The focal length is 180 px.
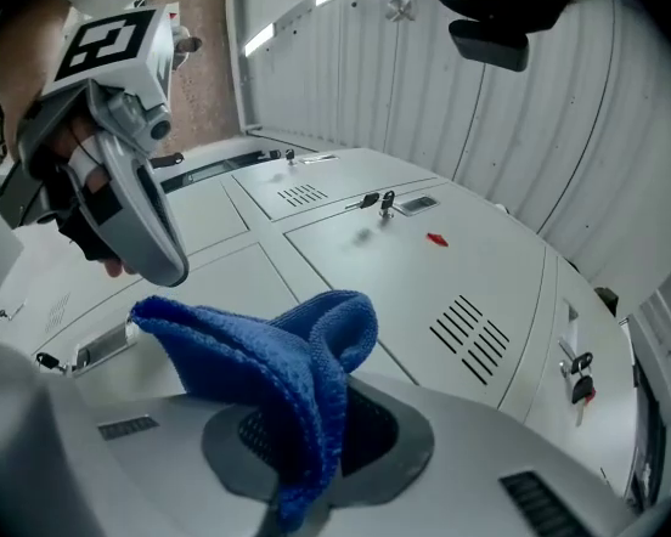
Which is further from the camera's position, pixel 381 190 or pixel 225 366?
pixel 381 190

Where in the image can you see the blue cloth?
(287, 355)

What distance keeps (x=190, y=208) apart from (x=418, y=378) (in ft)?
1.28

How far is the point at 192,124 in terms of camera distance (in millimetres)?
2523

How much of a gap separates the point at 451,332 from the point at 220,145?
175.91 inches

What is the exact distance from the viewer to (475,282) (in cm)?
17.7

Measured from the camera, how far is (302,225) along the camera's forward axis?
0.23 metres

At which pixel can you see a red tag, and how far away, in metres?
(435, 239), 0.222 metres

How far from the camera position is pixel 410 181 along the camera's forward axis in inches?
14.24

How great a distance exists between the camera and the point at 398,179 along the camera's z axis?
1.189 feet

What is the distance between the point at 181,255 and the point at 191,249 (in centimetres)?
10.6

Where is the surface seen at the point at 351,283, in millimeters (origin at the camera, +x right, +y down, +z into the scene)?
(15, 14, 167)

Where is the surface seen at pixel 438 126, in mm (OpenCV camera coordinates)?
(830, -1128, 1169)

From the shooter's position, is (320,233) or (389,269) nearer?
(389,269)

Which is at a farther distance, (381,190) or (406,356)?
(381,190)

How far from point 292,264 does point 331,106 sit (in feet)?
8.53

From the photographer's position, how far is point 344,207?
0.26 m

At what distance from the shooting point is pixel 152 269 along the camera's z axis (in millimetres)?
83

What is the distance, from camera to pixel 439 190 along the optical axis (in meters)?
0.35
